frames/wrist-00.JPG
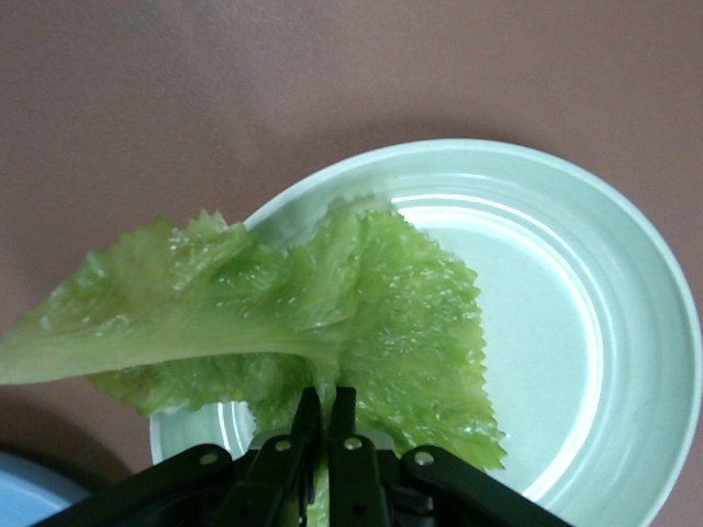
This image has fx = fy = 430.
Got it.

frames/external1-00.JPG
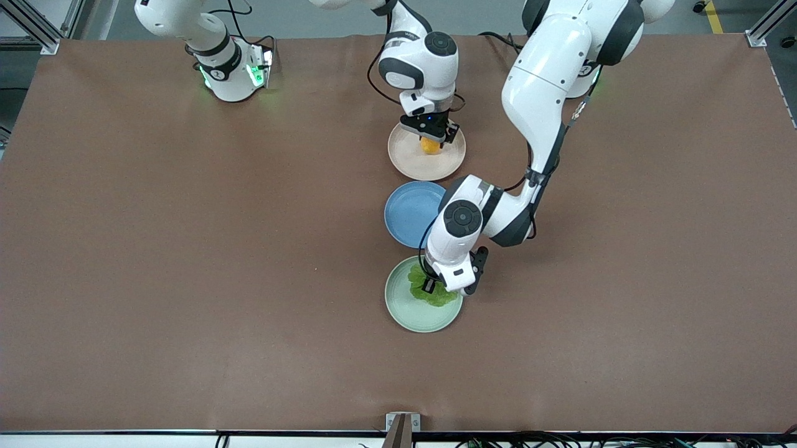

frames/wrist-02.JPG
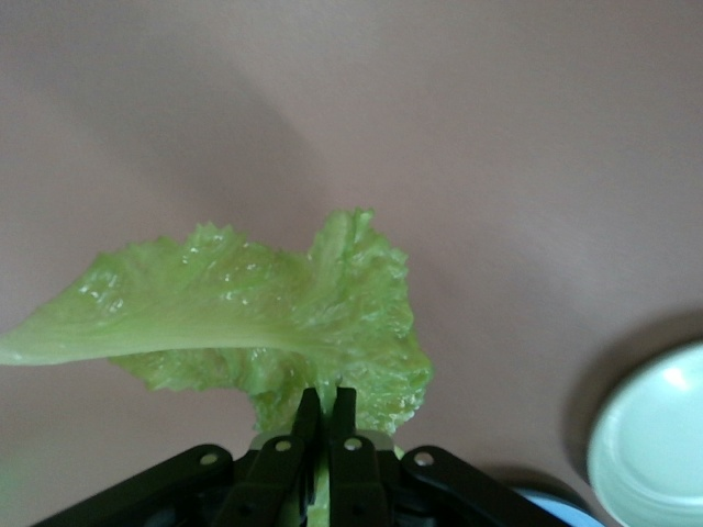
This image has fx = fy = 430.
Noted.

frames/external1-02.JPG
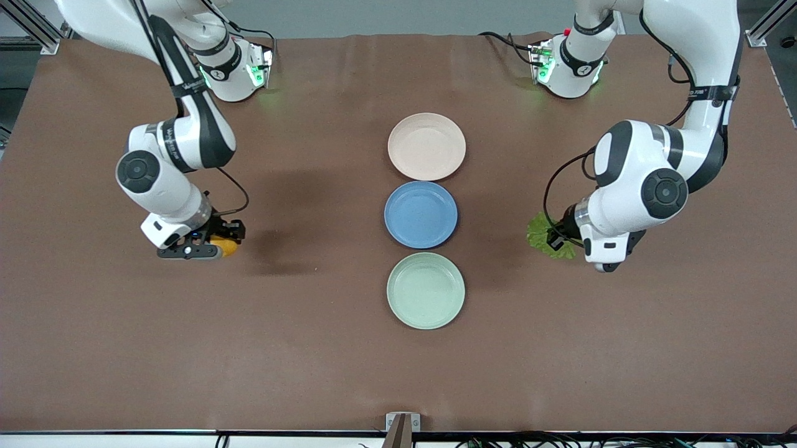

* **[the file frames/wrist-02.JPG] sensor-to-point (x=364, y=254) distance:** 14.9 cm
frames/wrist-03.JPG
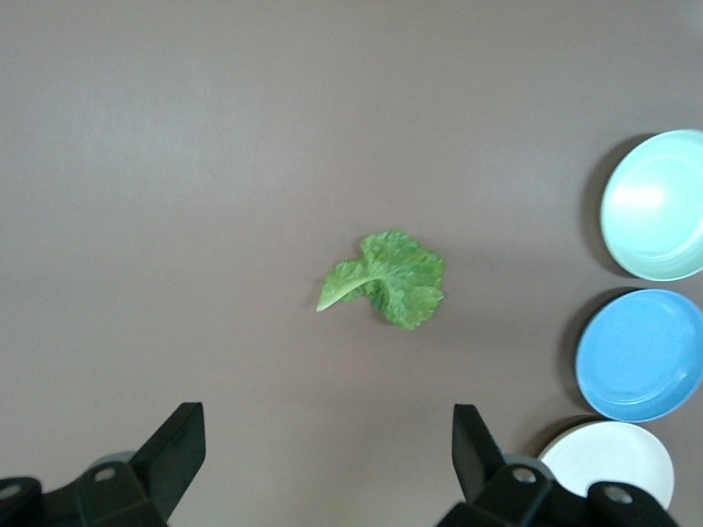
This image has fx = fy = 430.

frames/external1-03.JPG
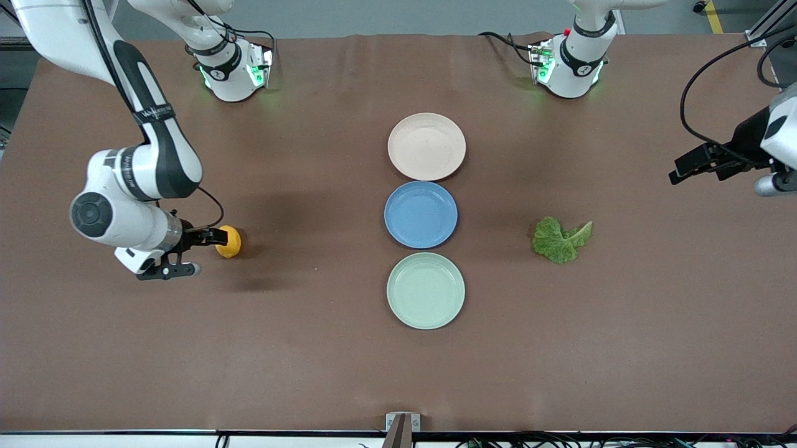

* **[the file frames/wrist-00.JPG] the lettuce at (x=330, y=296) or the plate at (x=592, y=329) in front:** the lettuce
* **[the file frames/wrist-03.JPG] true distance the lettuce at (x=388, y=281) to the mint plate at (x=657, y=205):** 38.5 cm
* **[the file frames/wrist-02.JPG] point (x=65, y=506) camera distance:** 42.3 cm
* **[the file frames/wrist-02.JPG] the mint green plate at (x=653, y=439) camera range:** 33.8 cm
